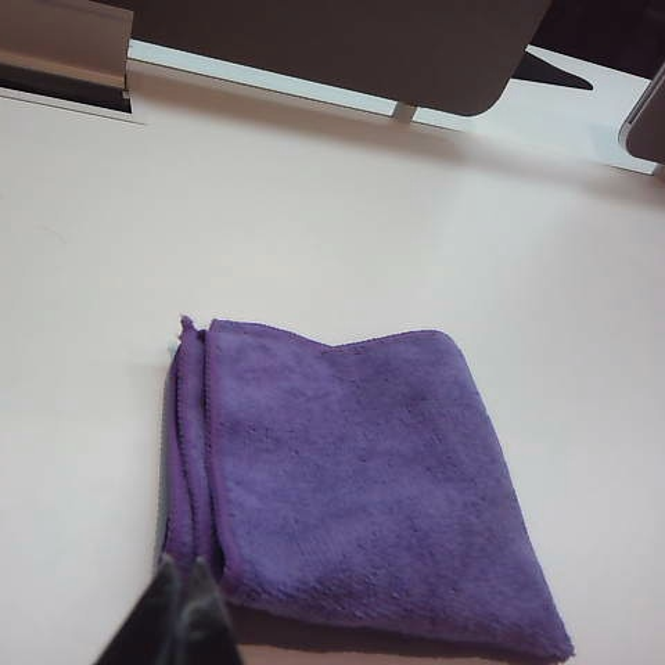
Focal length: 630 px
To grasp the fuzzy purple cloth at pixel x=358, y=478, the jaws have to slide right.
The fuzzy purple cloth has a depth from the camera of 24.6 cm.
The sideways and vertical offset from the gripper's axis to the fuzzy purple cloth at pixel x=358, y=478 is 5.2 cm to the right and 9.0 cm down.
